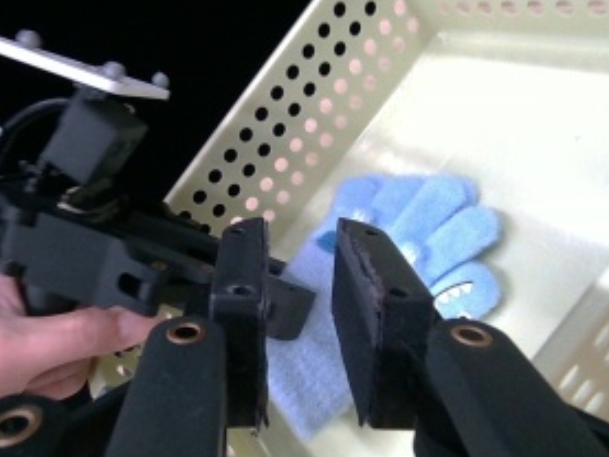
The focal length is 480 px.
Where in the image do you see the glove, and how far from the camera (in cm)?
(429,216), 23.6 cm

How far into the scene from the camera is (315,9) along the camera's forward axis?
27.1 centimetres

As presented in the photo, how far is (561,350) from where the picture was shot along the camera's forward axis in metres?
0.117

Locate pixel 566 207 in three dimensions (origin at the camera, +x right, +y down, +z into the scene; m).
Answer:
(0.111, -0.009, 0.217)

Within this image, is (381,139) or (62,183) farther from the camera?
(381,139)

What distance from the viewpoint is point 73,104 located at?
0.579 ft

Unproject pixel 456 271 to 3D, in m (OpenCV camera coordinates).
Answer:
(0.066, 0.019, 0.219)

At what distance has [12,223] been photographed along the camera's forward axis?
6.57 inches

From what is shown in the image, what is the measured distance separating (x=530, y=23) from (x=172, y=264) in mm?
224

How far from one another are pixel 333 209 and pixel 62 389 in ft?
0.569

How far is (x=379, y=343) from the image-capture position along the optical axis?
7.5 centimetres

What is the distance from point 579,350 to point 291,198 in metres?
0.209

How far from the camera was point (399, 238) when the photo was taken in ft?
0.775

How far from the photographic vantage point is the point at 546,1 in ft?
0.800

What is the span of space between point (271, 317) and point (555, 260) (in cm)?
11.9

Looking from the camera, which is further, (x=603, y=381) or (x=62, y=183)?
(x=62, y=183)

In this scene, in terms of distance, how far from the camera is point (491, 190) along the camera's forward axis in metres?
0.243

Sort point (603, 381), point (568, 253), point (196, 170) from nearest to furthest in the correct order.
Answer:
point (603, 381), point (568, 253), point (196, 170)
